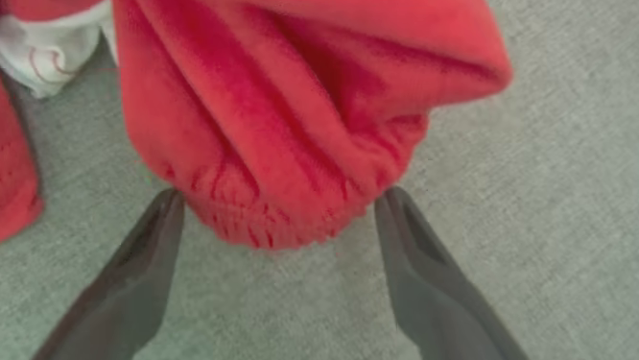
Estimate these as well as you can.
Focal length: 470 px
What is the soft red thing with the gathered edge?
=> It looks like a piece of clothing made of plush red fabric, with an elasticated cuff or hem.
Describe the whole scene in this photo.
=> A piece of soft red fabric with a gathered, elasticated edge lies on a plain grey-green surface. Two dark gripper fingers reach in from the bottom, one on each side of the gathered edge. Some white material and another bit of red show at the left side of the view.
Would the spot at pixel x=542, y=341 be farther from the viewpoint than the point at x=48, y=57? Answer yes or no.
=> Yes
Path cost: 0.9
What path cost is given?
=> The path cost is 0.9.
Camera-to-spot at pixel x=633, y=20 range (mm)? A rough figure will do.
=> Its depth is about 156 millimetres.
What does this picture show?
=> It shows a robot's gripper fingers on either side of the gathered end of a red cloth item lying on a greyish surface.
